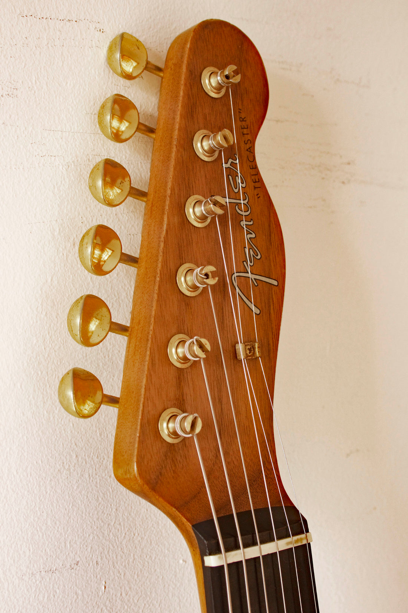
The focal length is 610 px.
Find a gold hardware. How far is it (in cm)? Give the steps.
Position in the image: (92, 321)
Edge pixels: (69, 310), (126, 336)
Apparent size = sqrt((126 - 69)**2 + (336 - 310)**2) = 63 px
True size ~ 2.3 cm
Depth = focal length * true size / apparent size = 610 * 2.3 / 63 = 22.3 cm
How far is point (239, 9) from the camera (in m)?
0.311
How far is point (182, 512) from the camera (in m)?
0.226
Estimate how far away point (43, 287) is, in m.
0.259
